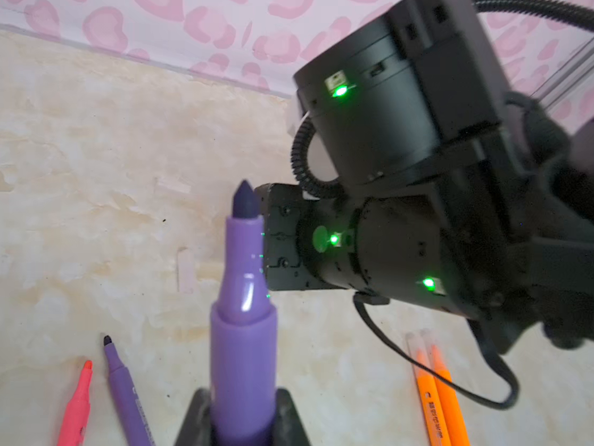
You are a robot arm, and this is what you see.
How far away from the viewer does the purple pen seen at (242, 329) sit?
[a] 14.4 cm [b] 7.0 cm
[b]
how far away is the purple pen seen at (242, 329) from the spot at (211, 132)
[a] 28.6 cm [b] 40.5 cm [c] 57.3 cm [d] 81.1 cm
[b]
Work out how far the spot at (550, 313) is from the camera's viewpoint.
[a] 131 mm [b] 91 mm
[a]
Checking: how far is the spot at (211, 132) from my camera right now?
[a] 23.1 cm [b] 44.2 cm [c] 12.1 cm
[b]
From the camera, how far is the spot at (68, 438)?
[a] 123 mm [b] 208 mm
[b]
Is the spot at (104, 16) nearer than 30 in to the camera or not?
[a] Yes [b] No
[a]
